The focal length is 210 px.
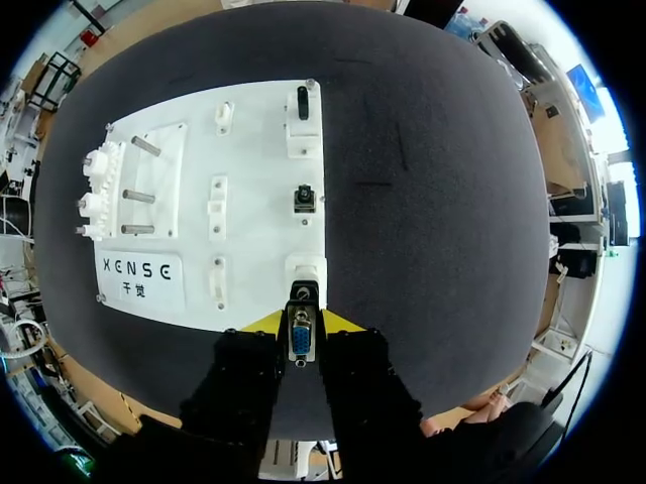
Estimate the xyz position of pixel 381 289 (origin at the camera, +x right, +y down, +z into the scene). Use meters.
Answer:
(0.068, 0.053, 0.195)

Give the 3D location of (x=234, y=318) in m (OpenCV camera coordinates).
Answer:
(-0.072, 0.078, 0.182)

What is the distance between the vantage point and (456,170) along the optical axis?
197mm

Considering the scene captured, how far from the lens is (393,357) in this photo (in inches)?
7.80

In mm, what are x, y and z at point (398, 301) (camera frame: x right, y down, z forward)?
(88, 67, 196)

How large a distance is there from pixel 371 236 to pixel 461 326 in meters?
0.17

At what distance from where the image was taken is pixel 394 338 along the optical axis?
197 mm

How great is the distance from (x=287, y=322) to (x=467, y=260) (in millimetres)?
219

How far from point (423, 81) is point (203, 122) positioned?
270 mm

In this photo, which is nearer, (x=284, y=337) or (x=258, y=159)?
(x=284, y=337)

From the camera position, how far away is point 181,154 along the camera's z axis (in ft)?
0.57

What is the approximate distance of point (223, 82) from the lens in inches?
7.23

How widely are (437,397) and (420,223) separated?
26.5cm

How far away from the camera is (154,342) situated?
0.18 meters

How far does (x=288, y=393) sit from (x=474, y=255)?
271 millimetres

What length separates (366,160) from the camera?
0.632 feet

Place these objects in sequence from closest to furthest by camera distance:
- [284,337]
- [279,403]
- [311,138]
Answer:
[284,337] < [311,138] < [279,403]

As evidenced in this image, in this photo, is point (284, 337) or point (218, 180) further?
point (218, 180)

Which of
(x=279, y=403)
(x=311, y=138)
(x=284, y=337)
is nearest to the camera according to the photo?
(x=284, y=337)

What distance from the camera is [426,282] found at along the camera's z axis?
198 millimetres

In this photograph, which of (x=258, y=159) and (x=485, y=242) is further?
(x=485, y=242)

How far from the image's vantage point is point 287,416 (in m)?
0.19

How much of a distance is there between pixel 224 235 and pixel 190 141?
106 mm
